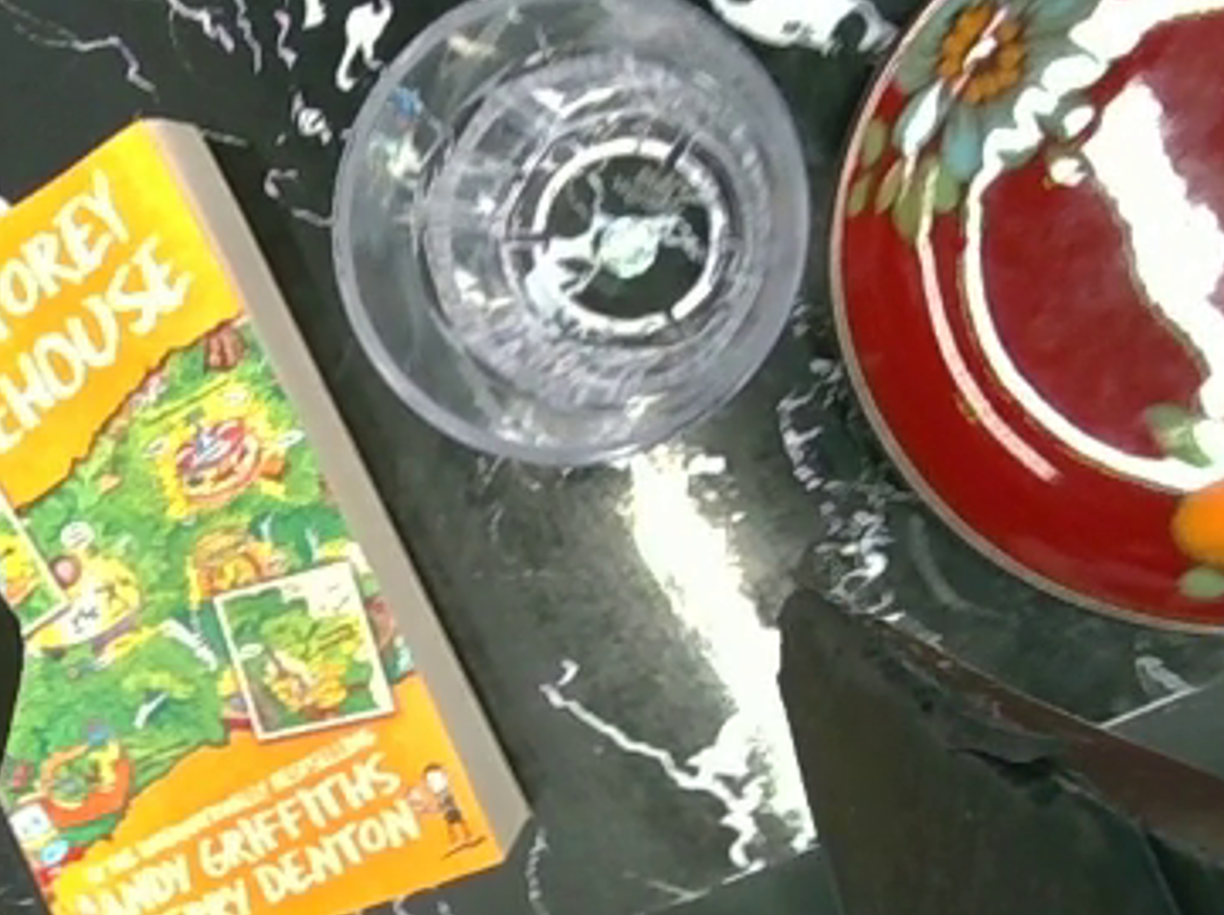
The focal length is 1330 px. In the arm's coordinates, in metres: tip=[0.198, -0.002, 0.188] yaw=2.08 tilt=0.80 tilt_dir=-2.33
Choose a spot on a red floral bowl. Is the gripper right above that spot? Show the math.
Red floral bowl: pixel (1171, 205)
Spot straight below the gripper: (623, 447)
Error right in the image ~ 0.113 m
Error up in the image ~ 0.056 m
Image right, in the arm's axes = (cos(yaw), sin(yaw)) = (cos(2.08), sin(2.08)) = (-0.487, 0.873)
Image up, in the arm's axes = (-sin(yaw), cos(yaw)) = (-0.873, -0.487)
Move = error right * image right + error up * image up = 0.113 * (-0.487, 0.873) + 0.056 * (-0.873, -0.487) = (-0.104, 0.071) m
Target = tip + move = (0.198, -0.002) + (-0.104, 0.071) = (0.094, 0.069) m
Distance to move = sqrt((-0.104)**2 + 0.071**2) = 0.126 m
Lined up (within 0.02 m)? 0.126 >= 0.02, so no
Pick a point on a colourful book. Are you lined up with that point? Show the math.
Colourful book: pixel (79, 411)
Spot straight below the gripper: (623, 447)
Error right in the image ~ -0.135 m
Error up in the image ~ 0.004 m
Image right, in the arm's axes = (cos(yaw), sin(yaw)) = (cos(2.08), sin(2.08)) = (-0.487, 0.873)
Image up, in the arm's axes = (-sin(yaw), cos(yaw)) = (-0.873, -0.487)
Move = error right * image right + error up * image up = -0.135 * (-0.487, 0.873) + 0.004 * (-0.873, -0.487) = (0.062, -0.120) m
Target = tip + move = (0.198, -0.002) + (0.062, -0.120) = (0.260, -0.122) m
Distance to move = sqrt(0.062**2 + (-0.120)**2) = 0.135 m
Lined up (within 0.02 m)? 0.135 >= 0.02, so no
